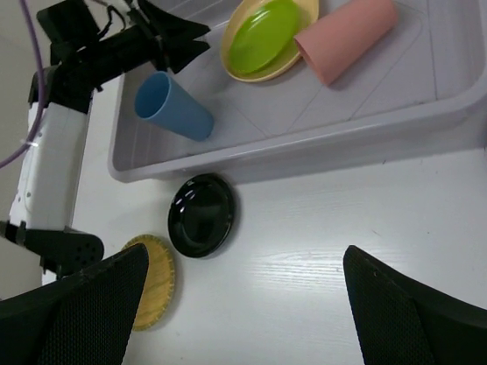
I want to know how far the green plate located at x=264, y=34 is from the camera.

Approx. 617 millimetres.

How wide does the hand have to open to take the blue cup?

Approx. 74 millimetres.

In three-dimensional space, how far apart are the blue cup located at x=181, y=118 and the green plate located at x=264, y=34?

Approx. 218 millimetres.

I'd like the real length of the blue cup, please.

Approx. 140 millimetres.

